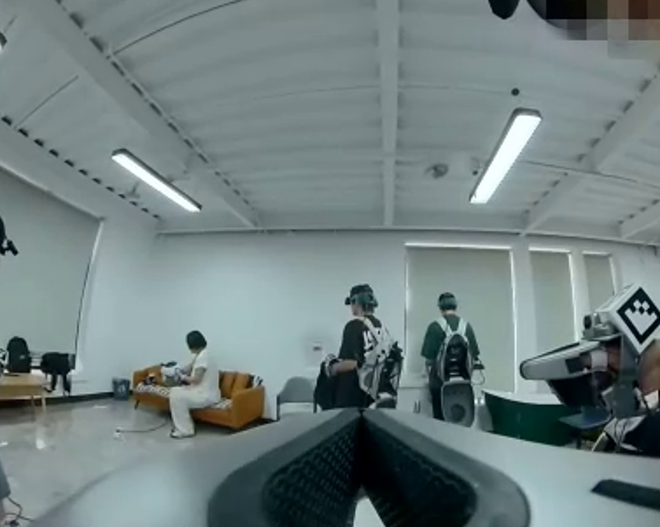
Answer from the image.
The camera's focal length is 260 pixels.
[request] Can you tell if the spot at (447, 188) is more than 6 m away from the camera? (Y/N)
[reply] N
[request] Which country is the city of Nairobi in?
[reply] Nairobi is in Kenya.
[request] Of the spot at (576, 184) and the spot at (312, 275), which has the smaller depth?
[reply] the spot at (576, 184)
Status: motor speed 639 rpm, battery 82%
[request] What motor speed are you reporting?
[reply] 639 rpm
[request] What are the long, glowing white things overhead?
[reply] Ceiling strip lights
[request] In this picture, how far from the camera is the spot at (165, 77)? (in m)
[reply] 1.69 m
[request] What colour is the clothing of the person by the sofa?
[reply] White
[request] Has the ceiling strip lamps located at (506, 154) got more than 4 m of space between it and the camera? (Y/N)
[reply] N
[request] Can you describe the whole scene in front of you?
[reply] I'm looking into a bright room with white walls and a white beamed ceiling. Two people wearing headgear and backpacks stand with their backs to me, and another person is by a sofa on the left. Part of a dark and grey device fills the bottom of my view, and there's a black-and-white square marker on some equipment at the right.
